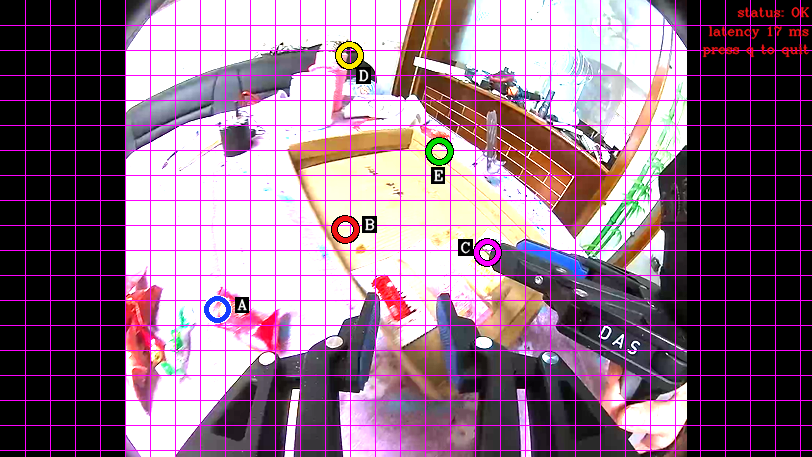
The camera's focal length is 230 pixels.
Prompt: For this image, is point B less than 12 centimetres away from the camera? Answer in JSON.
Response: {"answer": false}

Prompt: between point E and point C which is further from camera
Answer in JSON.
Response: {"answer": "point E"}

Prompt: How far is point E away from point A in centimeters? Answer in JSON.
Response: {"answer_cm": 32.9}

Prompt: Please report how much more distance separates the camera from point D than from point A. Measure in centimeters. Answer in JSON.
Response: {"answer_cm": 100.7}

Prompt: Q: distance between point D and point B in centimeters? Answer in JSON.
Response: {"answer_cm": 149.4}

